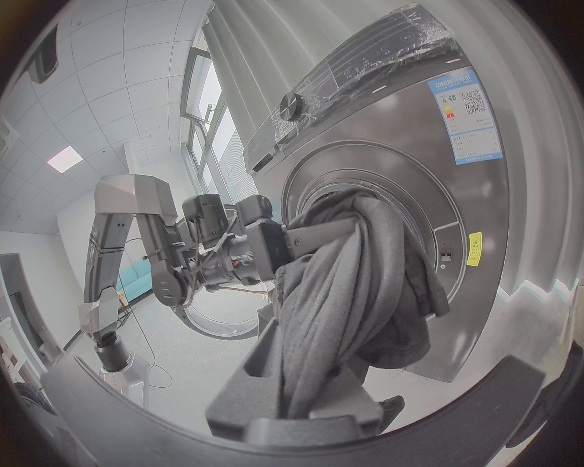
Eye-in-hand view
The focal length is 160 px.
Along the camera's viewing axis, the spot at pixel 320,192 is 334mm out.
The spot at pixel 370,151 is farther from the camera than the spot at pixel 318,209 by 68mm.
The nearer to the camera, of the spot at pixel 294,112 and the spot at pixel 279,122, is the spot at pixel 294,112.
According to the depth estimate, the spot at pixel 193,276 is 177mm from the camera.
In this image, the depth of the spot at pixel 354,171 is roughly 259mm.
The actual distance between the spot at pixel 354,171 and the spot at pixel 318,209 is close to 165mm.
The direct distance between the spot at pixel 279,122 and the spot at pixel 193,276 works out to 345mm.
